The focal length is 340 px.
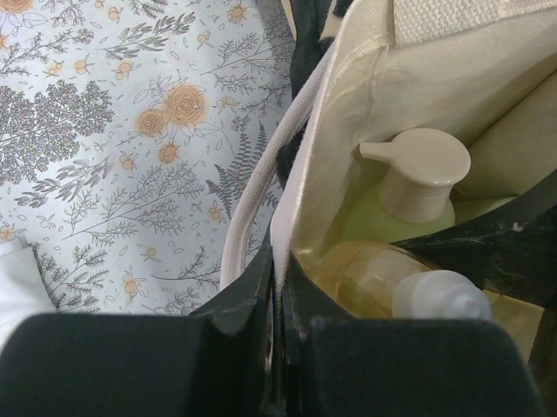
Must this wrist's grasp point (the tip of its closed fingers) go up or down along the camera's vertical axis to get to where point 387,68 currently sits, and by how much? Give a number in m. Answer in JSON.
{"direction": "up", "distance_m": 0.091}

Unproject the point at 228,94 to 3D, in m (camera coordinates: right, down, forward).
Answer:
(-0.058, -0.130, 0.367)

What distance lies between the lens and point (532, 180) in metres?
0.224

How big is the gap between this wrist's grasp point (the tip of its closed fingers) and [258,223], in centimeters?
21.1

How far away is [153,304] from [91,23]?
31.1cm

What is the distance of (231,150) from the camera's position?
1.195 feet

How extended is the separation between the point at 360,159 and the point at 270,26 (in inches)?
9.24

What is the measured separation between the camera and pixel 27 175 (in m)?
0.354

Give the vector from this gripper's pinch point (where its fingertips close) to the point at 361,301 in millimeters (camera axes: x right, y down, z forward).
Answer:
(41, 22, 9)

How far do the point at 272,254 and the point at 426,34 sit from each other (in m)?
0.125

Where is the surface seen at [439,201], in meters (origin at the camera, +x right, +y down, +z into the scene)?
(0.098, -0.008, 0.209)

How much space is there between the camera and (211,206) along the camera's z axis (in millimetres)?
361

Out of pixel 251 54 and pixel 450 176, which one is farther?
pixel 251 54

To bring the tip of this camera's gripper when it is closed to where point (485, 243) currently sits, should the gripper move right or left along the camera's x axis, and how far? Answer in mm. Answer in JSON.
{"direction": "right", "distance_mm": 85}

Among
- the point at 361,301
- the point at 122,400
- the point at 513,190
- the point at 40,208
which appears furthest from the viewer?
the point at 40,208

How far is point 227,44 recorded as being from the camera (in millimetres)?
369

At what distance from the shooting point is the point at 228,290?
94 mm

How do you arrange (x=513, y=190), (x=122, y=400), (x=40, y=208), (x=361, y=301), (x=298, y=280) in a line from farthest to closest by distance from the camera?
(x=40, y=208)
(x=513, y=190)
(x=361, y=301)
(x=298, y=280)
(x=122, y=400)

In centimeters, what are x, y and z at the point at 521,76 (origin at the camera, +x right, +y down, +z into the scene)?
(14.5, -8.3, 20.2)

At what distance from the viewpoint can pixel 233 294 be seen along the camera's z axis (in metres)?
0.092

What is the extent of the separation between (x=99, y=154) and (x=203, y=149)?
0.110 m

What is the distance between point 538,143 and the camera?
0.699 ft

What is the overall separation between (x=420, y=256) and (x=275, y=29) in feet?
1.029

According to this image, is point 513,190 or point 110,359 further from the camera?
point 513,190

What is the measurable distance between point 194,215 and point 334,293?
0.741ft

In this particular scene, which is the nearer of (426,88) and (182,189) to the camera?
(426,88)

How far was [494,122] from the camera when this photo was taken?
25.1 cm
